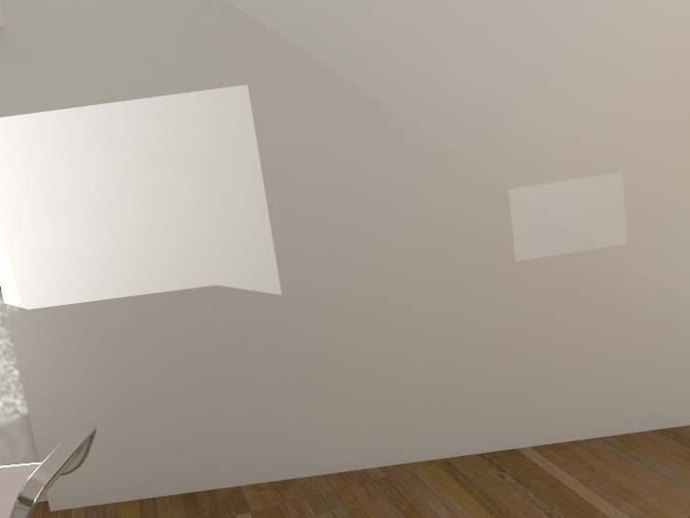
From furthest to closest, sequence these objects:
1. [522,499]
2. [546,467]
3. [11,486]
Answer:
[546,467], [522,499], [11,486]

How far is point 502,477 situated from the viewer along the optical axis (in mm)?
3377

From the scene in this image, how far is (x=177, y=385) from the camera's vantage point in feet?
11.5

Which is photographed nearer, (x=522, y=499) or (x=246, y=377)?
(x=522, y=499)

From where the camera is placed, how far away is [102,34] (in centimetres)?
324

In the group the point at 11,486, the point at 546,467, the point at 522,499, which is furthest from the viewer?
the point at 546,467

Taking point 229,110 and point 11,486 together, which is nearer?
point 11,486

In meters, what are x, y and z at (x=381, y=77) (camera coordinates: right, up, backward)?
(0.14, 0.70, -3.31)

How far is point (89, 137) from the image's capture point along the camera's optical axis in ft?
10.8

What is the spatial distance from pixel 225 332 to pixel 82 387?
64 centimetres

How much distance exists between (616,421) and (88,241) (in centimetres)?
234

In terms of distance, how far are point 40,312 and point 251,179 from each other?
1013 millimetres

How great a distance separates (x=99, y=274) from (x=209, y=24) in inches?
42.3

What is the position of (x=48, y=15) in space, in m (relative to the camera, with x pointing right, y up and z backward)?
(-1.11, 0.91, -3.22)

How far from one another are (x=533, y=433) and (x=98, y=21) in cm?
242

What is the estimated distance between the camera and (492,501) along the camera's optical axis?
10.5 feet

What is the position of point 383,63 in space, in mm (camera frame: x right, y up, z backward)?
(148, 754, -3301)

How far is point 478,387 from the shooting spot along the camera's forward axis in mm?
3563

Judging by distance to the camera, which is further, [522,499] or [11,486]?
[522,499]

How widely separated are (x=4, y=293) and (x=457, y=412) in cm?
193

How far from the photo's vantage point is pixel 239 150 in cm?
334

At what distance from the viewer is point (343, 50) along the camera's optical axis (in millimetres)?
3287

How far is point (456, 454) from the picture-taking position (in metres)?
3.62
